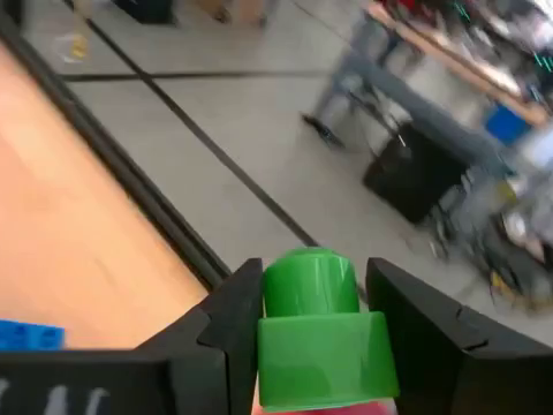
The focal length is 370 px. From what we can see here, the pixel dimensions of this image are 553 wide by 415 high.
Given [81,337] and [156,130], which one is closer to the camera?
[81,337]

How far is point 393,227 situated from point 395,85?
0.883 m

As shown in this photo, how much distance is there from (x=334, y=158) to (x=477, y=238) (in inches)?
41.87

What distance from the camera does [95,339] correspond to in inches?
10.26

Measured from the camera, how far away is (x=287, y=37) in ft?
12.711

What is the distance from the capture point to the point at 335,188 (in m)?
2.198

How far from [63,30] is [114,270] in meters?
2.430

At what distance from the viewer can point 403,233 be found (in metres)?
2.157

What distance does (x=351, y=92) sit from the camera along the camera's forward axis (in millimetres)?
2632

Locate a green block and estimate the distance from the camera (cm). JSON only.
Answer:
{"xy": [313, 323], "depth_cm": 8.3}

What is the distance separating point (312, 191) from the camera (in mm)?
2068

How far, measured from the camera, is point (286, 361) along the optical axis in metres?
0.080

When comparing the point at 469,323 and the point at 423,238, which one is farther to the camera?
the point at 423,238

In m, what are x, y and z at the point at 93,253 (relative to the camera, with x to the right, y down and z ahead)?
(-0.151, 0.038, 0.307)

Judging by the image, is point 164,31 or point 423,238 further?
point 164,31

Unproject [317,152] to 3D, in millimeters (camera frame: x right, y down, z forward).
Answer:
(266, -354, 2412)

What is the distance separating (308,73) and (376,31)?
1032mm

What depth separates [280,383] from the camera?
7.9cm
